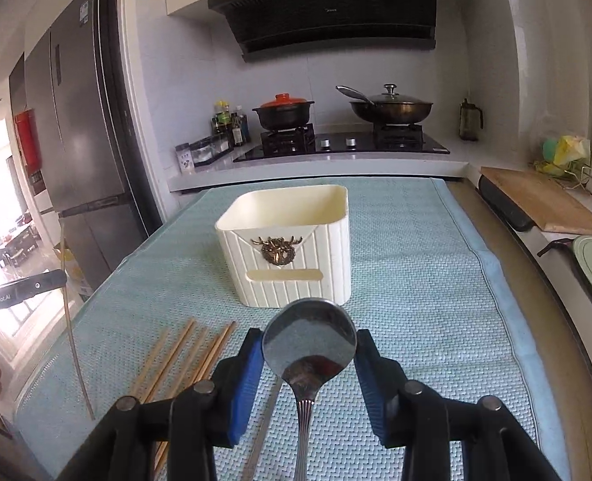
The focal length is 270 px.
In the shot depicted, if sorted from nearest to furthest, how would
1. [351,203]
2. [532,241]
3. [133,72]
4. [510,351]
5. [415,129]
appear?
1. [510,351]
2. [532,241]
3. [351,203]
4. [133,72]
5. [415,129]

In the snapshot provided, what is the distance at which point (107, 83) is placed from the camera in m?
0.691

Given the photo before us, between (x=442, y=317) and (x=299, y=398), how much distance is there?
0.275 m

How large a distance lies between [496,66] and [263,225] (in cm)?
105.2

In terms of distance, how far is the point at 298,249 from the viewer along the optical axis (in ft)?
1.006

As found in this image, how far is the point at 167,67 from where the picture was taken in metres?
0.848

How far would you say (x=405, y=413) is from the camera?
0.200ft

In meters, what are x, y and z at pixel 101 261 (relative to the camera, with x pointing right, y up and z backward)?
(-1.099, -0.091, -1.241)

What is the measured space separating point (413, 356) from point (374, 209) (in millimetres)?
386

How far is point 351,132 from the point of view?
1219 millimetres

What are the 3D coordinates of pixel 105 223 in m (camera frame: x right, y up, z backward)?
(-0.912, 0.100, -1.070)

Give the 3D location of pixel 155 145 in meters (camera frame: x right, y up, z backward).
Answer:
(-0.512, 0.352, -0.854)

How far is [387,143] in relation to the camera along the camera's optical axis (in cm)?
90.1

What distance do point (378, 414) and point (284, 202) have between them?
36.9cm

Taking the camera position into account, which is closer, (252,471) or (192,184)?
(252,471)

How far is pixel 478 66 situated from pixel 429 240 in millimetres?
1013

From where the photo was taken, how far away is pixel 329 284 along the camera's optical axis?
0.327 m

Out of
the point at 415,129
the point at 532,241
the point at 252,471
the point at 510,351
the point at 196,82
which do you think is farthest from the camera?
the point at 196,82

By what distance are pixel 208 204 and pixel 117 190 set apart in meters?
0.528

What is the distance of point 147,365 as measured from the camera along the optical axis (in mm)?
296

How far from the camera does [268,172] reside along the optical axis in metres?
0.840

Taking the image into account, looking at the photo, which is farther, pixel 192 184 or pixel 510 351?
pixel 192 184

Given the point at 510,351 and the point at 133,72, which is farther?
the point at 133,72
